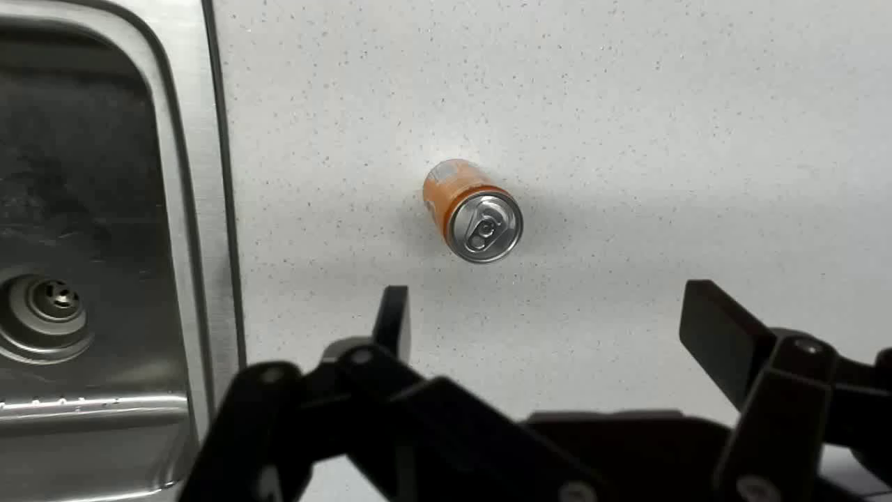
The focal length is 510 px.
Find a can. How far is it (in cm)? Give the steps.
Location: (475, 211)
Edge pixels: (438, 228), (505, 190)
Span in the image = sqrt((505 - 438)^2 + (228 - 190)^2) = 77 px
Actual span: about 5.2 cm
Distance = focal length * actual span / span in the image = 510 * 5.2 / 77 = 34.4 cm
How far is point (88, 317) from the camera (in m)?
0.573
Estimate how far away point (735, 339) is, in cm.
13.1
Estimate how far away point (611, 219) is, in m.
0.477
